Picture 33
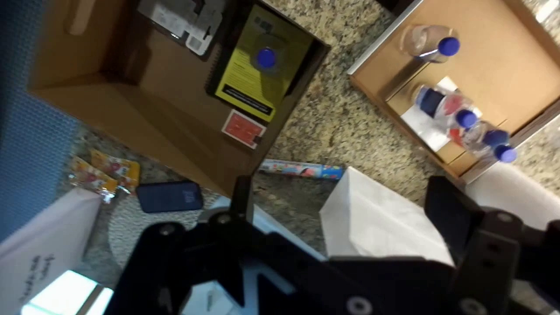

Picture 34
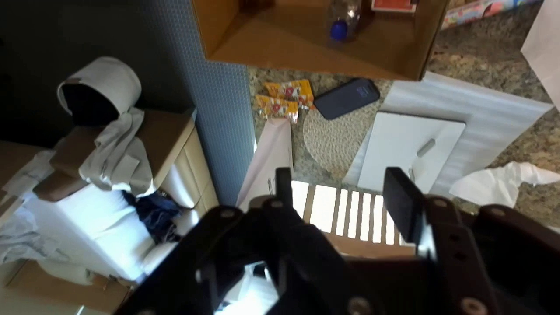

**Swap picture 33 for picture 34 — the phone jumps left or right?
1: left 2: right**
2

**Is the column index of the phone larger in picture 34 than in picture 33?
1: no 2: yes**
2

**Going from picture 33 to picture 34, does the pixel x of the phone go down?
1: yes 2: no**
2

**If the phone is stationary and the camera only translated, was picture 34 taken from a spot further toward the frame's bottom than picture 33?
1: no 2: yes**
2

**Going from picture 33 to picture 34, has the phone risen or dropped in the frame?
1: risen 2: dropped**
1

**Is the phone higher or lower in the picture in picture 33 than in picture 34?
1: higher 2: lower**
2

